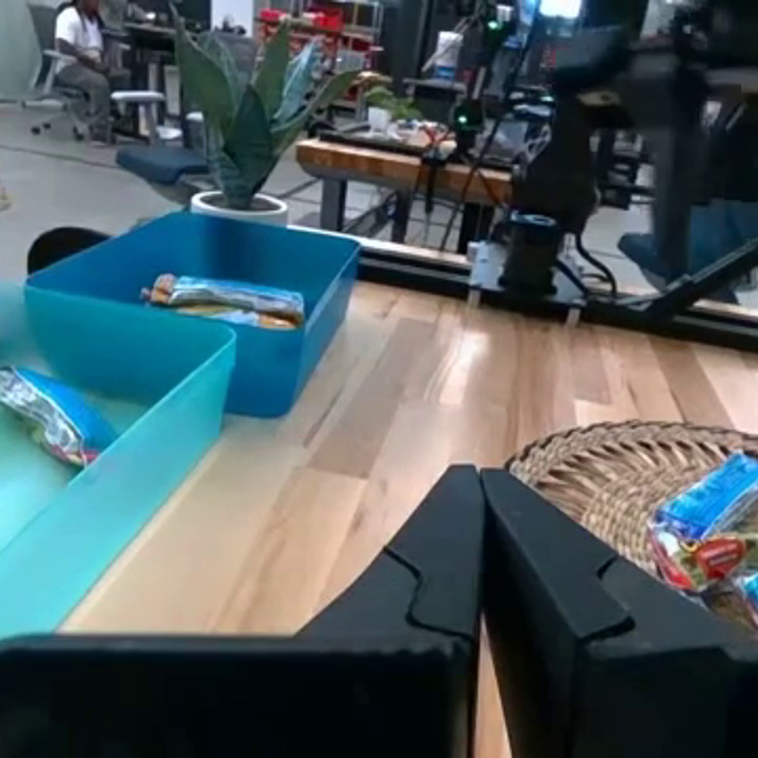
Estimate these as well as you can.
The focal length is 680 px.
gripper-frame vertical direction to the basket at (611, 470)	Down.
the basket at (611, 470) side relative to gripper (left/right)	Right.
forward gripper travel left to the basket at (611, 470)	0.311 metres.
